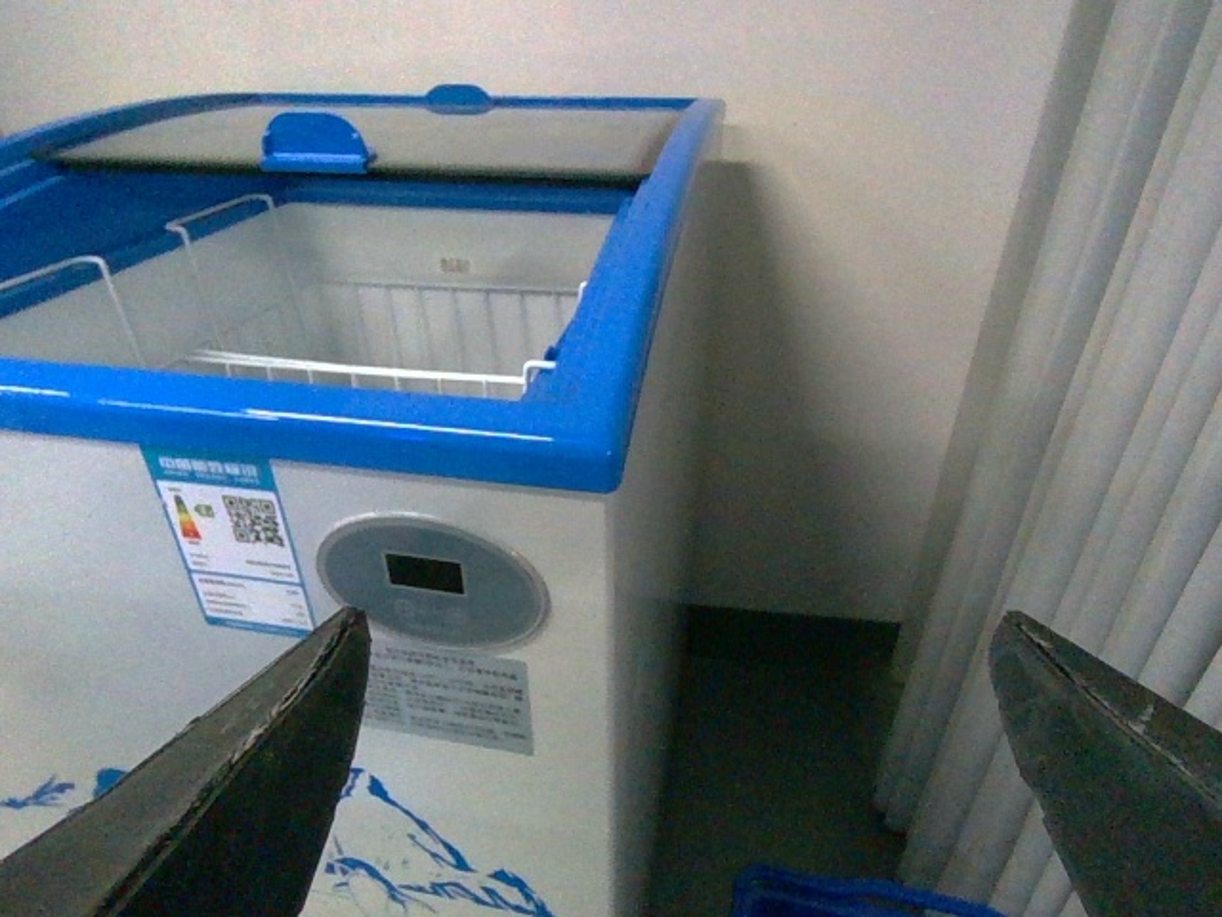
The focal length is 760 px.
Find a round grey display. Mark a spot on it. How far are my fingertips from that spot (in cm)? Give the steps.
Where the fingertips would meet: pixel (671, 638), depth ≈ 10.0 cm
Round grey display: pixel (430, 579), depth ≈ 35.7 cm
Ahead = object depth - fingertip depth = 35.7 - 10.0 = 25.7 cm
Right of the fingertips ≈ -9.3 cm
Down from the fingertips ≈ 3.0 cm
Total distance = √(ahead² + right² + down²) = √(25.7² + (-9.3)² + 3.0²) = 27.5 cm
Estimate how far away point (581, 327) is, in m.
0.373
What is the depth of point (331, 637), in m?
0.089
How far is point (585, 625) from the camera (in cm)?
35.4
